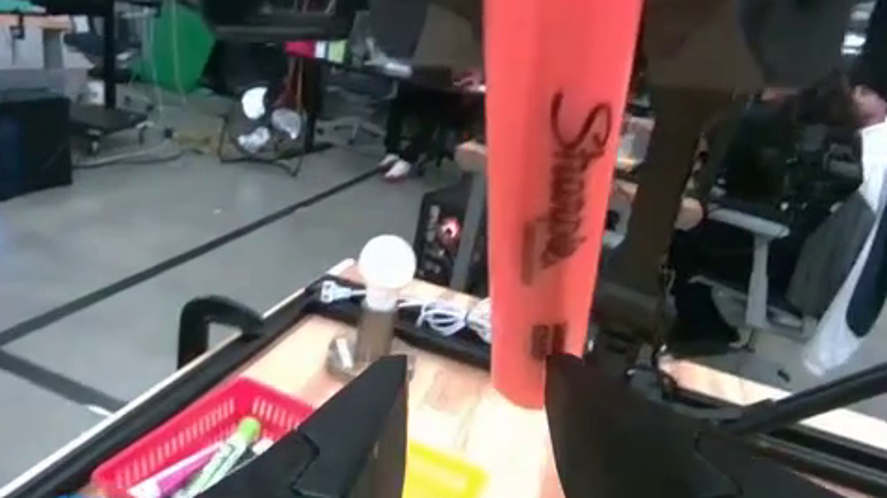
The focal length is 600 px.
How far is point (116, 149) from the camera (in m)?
4.12
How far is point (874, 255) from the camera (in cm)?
186.2
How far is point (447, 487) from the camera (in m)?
0.47
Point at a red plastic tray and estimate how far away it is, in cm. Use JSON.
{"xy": [240, 400], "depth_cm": 51.1}
